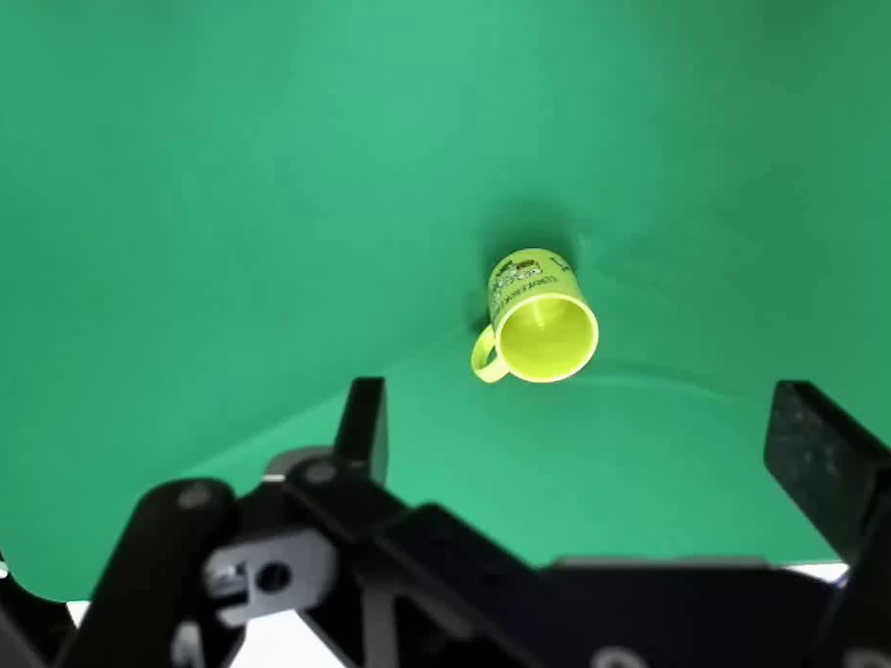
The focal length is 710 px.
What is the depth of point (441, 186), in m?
0.623
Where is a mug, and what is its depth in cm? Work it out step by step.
Location: (542, 332)
Edge pixels: (534, 248), (534, 382)
Apparent span = 382 - 248 = 134 px
Actual span ≈ 12.0 cm
Depth = focal length × actual span / apparent span = 710 × 12.0 / 134 = 63.6 cm
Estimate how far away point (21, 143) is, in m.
0.597
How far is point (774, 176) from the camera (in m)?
0.629
